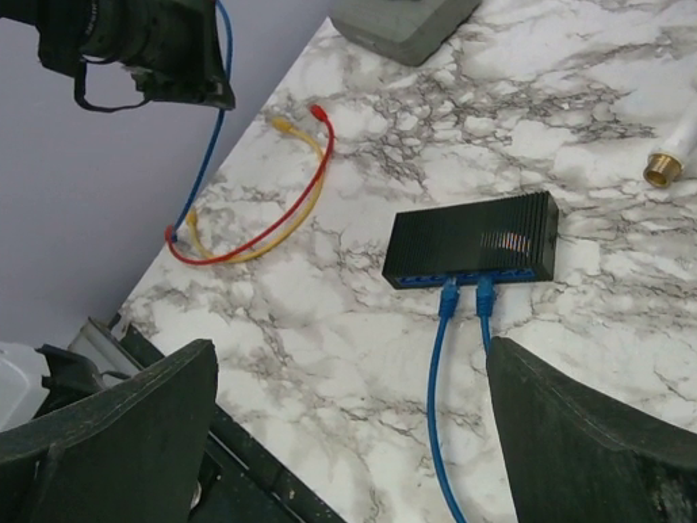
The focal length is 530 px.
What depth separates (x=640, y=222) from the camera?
0.378 m

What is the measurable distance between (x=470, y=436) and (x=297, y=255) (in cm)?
28.4

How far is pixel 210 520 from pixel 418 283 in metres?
0.276

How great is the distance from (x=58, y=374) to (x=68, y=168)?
13.48 inches

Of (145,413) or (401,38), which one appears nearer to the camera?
(145,413)

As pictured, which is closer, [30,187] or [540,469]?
[540,469]

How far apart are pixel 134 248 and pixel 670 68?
68.2cm

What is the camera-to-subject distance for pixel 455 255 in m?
0.425

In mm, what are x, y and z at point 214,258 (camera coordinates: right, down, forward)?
(-164, -4, 662)

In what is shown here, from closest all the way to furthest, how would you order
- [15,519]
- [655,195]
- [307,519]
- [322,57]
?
[15,519]
[655,195]
[307,519]
[322,57]

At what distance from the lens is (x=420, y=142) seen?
559 mm

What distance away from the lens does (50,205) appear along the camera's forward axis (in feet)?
2.267

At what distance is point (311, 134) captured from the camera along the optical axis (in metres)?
0.681

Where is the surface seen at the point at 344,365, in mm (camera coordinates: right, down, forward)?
(-3, 91, 467)

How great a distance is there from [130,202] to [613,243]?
625 millimetres

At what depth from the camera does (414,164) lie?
0.546 metres

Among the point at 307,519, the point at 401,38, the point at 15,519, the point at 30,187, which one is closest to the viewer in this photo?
the point at 15,519

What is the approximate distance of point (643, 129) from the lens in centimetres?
41.6

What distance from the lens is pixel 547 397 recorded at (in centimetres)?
9.5

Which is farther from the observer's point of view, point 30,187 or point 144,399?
point 30,187

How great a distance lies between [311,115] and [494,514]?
531mm

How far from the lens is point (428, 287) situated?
45.7 cm

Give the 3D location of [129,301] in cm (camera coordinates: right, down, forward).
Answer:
(-29.6, 5.4, 72.9)
